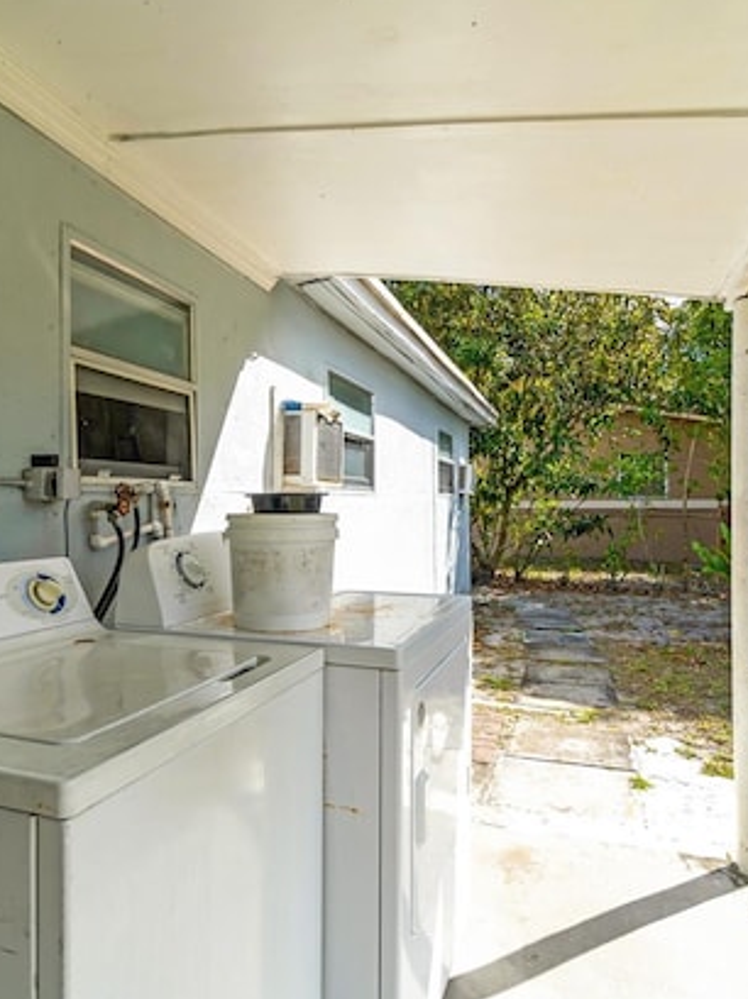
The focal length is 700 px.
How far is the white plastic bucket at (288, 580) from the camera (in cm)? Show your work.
Opposite edges: (282, 513), (282, 633)
Real size: about 29.2 cm
Size in the image = 633 - 513 = 120 px
Depth = focal length * real size / size in the image = 700 * 29.2 / 120 = 170.3 cm
